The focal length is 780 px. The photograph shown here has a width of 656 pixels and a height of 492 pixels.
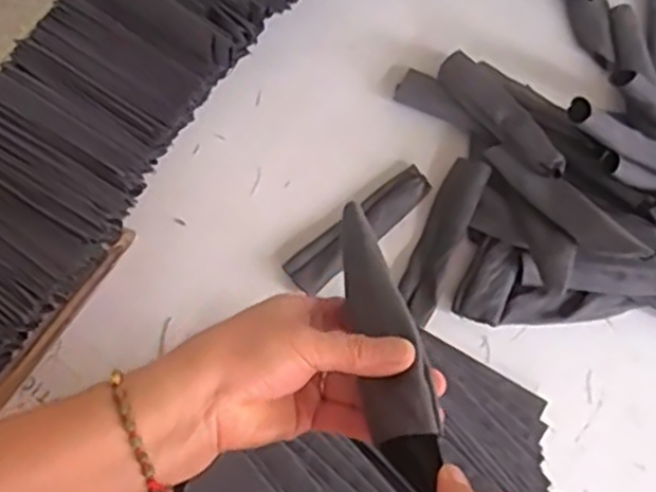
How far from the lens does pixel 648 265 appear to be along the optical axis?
63.5cm

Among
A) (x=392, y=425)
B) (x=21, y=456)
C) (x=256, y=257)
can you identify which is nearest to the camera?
(x=21, y=456)

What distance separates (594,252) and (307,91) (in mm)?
286

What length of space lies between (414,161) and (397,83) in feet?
0.26

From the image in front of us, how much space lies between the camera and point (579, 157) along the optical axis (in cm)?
67.2

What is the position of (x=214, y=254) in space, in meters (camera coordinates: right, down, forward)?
(-0.097, 0.007, 0.662)

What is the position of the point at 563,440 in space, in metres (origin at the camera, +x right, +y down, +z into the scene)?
(0.191, 0.158, 0.654)

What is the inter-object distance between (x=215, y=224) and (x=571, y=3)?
400mm

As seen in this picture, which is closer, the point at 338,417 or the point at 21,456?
the point at 21,456

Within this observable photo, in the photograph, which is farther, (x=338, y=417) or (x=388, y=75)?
(x=388, y=75)

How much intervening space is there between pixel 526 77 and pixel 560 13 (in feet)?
0.25

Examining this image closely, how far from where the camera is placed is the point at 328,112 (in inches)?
28.19

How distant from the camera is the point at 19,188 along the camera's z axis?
0.61m

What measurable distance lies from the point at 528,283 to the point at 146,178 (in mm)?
338

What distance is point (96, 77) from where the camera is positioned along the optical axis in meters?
0.67

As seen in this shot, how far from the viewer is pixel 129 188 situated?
24.97 inches

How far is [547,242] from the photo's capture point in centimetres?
63.3

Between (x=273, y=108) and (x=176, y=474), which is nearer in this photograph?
(x=176, y=474)

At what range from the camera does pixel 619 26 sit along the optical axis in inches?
29.34

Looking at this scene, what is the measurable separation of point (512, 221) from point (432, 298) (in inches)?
3.73

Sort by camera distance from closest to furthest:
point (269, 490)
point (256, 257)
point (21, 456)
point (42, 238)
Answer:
1. point (21, 456)
2. point (269, 490)
3. point (42, 238)
4. point (256, 257)

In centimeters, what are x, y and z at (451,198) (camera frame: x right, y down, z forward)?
(10.7, -4.2, 68.8)

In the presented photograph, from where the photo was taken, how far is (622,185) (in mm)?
658
